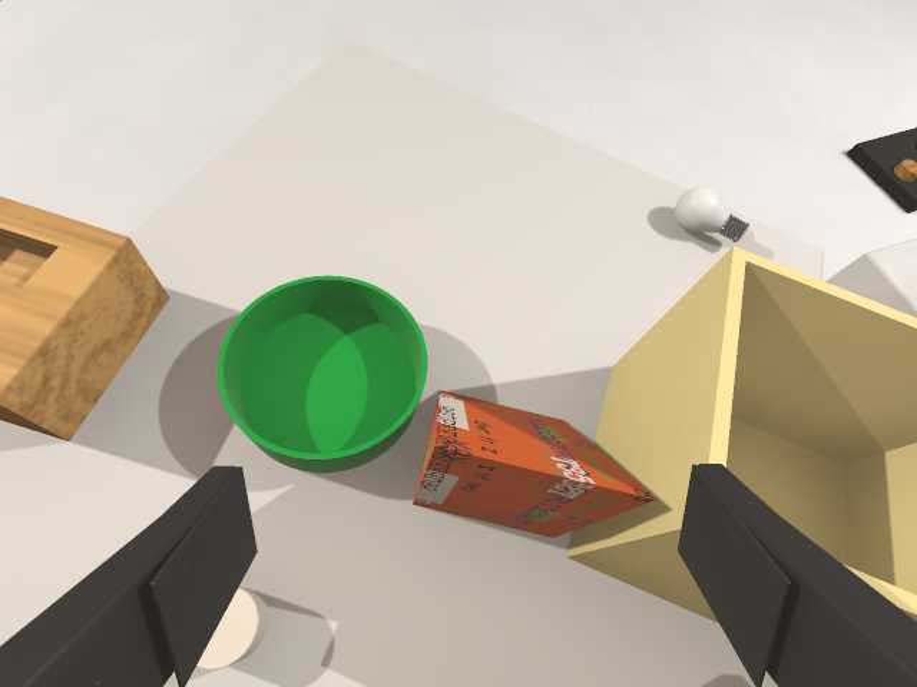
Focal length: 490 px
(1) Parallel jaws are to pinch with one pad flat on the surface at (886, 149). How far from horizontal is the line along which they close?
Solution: Approx. 90 deg.
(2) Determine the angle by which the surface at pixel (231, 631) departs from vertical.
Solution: Approx. 90 deg.
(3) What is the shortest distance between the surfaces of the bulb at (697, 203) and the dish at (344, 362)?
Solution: Approx. 7.7 in.
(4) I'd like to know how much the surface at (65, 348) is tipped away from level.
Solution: Approx. 90 deg.
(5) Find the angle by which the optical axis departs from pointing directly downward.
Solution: Approx. 29 deg.
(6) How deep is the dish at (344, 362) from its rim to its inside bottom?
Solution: Approx. 1.0 in.
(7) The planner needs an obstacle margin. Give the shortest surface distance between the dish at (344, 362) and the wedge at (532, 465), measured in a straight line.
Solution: Approx. 0.3 in.
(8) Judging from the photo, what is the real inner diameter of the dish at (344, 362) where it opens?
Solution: Approx. 3.3 in.
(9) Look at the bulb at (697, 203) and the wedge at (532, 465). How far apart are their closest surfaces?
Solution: Approx. 6.4 in.
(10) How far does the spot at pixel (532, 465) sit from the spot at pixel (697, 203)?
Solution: Approx. 9.5 in.
